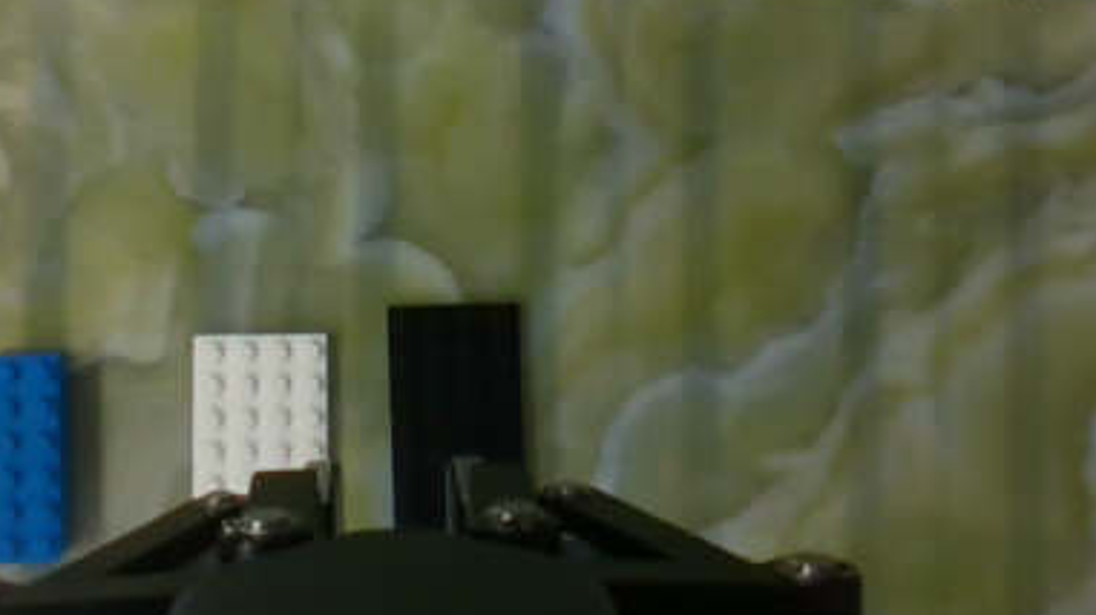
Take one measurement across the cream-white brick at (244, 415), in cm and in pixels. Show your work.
Actual span ~ 3.2 cm
Edge pixels: (194, 415), (329, 415)
Span in the image = 329 - 194 = 135 px
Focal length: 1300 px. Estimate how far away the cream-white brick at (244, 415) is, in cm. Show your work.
Depth = focal length * actual span / span in the image = 1300 * 3.2 / 135 = 30.8 cm
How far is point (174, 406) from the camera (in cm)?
31.4
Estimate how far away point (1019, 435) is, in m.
0.32
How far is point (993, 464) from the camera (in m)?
0.32
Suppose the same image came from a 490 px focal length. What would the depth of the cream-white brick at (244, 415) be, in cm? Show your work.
Depth = focal length * actual span / span in the image = 490 * 3.2 / 135 = 11.6 cm
